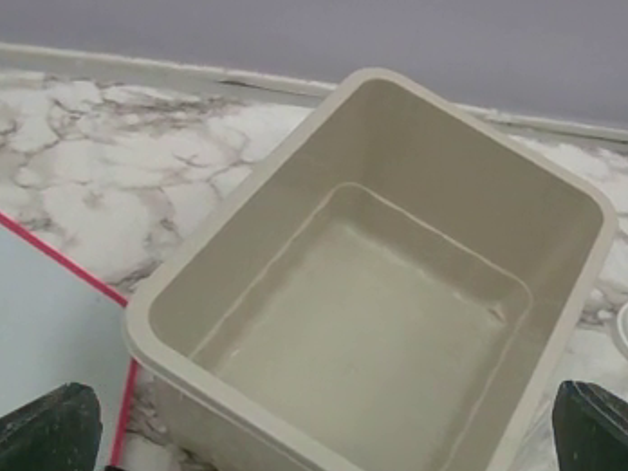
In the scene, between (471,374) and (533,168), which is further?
(471,374)

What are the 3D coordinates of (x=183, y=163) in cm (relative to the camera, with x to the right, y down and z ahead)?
(-10.8, -5.9, 67.2)

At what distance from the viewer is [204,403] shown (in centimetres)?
38.9

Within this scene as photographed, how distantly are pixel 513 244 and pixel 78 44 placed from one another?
0.429 m

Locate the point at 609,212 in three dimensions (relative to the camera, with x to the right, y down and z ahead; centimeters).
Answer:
(20.2, -1.6, 52.5)

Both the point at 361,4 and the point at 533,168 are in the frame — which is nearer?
the point at 533,168

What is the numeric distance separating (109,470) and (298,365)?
0.524ft

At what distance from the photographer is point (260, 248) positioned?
1.753 feet

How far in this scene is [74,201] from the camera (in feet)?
2.052

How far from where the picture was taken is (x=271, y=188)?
1.625ft

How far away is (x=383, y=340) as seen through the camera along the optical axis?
595 mm

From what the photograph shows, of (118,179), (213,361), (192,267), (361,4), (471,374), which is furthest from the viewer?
(361,4)

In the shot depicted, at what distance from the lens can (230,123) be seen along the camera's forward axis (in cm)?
71.3

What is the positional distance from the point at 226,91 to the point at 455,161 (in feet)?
0.863

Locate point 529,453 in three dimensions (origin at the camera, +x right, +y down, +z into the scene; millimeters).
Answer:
(159, 161, 556)

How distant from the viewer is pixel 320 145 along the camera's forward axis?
53.9cm

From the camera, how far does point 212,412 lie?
42.1cm

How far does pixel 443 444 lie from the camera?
0.549m

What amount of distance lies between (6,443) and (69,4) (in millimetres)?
654

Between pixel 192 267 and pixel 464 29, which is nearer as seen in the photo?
pixel 192 267

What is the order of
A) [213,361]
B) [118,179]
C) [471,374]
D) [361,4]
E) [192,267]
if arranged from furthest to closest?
[361,4]
[118,179]
[471,374]
[213,361]
[192,267]

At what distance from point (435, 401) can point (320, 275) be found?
135mm

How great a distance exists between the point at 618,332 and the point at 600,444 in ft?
1.878
